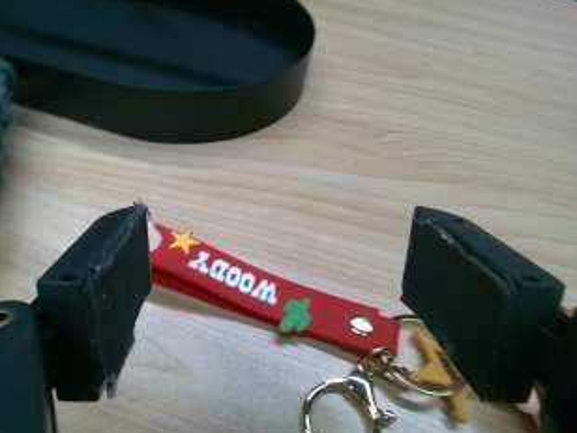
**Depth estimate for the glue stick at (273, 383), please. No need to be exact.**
not found

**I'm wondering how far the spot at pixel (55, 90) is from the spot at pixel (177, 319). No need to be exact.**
13 cm

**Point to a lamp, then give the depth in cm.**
not found

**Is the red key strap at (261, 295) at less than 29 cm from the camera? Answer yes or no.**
yes

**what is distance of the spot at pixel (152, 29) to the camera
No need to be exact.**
27 cm

